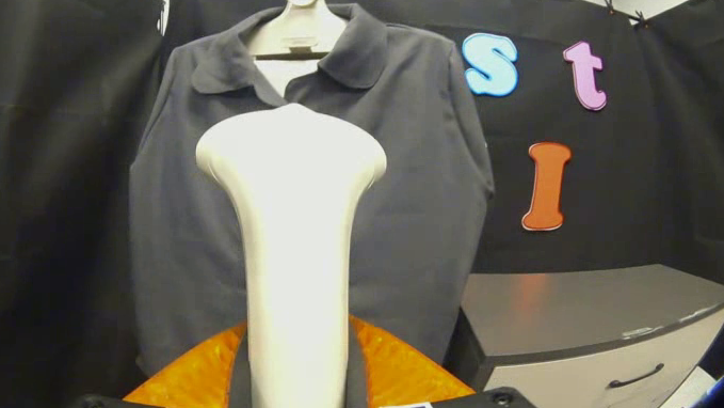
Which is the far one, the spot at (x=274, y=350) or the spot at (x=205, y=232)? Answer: Probably the spot at (x=205, y=232).
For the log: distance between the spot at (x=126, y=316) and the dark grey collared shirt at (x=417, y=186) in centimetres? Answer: Looks like 117.7 centimeters.
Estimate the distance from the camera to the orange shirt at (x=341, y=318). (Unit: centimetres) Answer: I can't answer that: there isn't an orange shirt in the photo.
